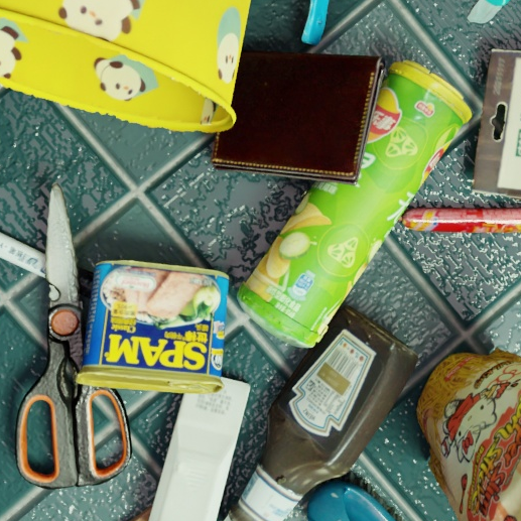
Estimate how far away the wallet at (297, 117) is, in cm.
67.6
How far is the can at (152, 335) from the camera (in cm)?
66.5
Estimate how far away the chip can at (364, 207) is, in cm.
68.5
